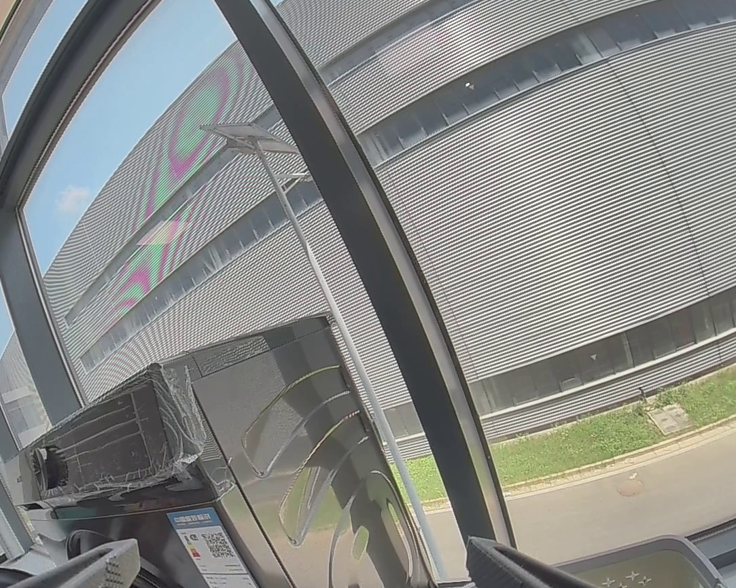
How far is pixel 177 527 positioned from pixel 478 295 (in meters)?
0.62

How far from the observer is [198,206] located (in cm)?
88.0

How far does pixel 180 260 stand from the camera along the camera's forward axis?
914mm

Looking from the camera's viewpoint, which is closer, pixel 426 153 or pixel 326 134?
pixel 326 134

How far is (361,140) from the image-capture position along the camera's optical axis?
2.439 ft

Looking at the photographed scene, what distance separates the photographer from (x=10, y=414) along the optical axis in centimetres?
160.0

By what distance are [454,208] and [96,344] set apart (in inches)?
51.74

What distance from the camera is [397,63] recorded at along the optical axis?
70.7cm

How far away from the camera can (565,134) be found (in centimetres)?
62.5

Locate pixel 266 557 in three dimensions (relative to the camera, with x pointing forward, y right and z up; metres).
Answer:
(0.251, -0.084, -0.235)

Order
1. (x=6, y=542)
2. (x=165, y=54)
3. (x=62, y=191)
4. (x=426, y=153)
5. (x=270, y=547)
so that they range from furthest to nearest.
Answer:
(x=6, y=542)
(x=62, y=191)
(x=165, y=54)
(x=426, y=153)
(x=270, y=547)

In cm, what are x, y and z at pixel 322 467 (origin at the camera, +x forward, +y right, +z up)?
(39.9, -5.2, -21.3)

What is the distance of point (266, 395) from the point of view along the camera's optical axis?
0.36 m

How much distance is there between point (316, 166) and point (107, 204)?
0.89 metres

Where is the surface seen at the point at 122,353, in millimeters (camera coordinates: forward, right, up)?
(1041, -854, -181)

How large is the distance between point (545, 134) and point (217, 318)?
848 mm

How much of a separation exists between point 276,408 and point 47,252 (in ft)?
5.18

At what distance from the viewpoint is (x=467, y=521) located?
0.57 m

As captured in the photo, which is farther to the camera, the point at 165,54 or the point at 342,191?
the point at 165,54

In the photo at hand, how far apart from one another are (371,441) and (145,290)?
2.802ft

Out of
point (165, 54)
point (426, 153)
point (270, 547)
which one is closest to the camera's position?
point (270, 547)

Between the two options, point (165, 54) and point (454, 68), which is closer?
point (454, 68)

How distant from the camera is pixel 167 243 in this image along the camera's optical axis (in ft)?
3.05
